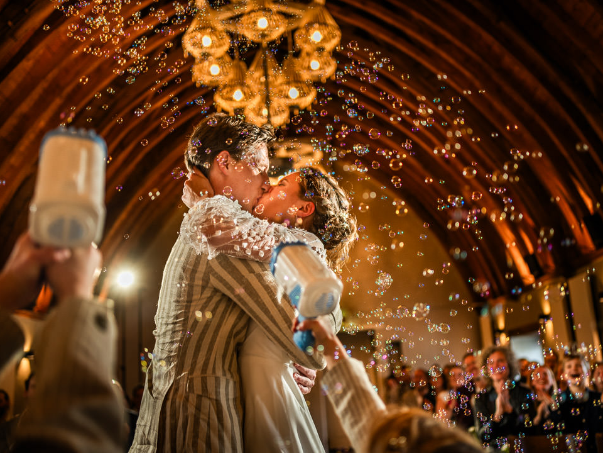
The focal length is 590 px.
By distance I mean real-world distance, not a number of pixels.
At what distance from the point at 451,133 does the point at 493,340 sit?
6.11m

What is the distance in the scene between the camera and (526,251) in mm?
11998

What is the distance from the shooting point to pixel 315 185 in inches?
103

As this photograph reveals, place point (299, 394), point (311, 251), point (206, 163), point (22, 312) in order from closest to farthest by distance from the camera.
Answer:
1. point (311, 251)
2. point (299, 394)
3. point (206, 163)
4. point (22, 312)

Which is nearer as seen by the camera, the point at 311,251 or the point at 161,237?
the point at 311,251

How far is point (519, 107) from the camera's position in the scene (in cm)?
954

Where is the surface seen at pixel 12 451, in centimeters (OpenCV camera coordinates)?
(-39, 31, 82)

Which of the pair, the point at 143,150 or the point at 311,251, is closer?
the point at 311,251

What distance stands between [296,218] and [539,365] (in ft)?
11.0

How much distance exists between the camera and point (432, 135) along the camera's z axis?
11289 mm

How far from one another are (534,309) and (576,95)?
5.74 meters

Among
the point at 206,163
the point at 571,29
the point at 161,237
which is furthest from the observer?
the point at 161,237

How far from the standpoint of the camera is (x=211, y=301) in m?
2.02

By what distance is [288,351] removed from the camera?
1.92m

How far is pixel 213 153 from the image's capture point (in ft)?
7.88

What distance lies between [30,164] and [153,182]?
3940 millimetres

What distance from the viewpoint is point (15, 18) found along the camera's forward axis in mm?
6816

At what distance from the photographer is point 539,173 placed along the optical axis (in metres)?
10.1

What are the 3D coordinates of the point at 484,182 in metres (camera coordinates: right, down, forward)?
(3.51, -0.84, 11.32)

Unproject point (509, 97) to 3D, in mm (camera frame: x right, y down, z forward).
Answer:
(3371, -2086, 9580)

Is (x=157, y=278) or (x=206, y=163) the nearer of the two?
(x=206, y=163)

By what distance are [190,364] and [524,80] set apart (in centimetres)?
841

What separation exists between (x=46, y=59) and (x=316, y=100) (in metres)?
5.83
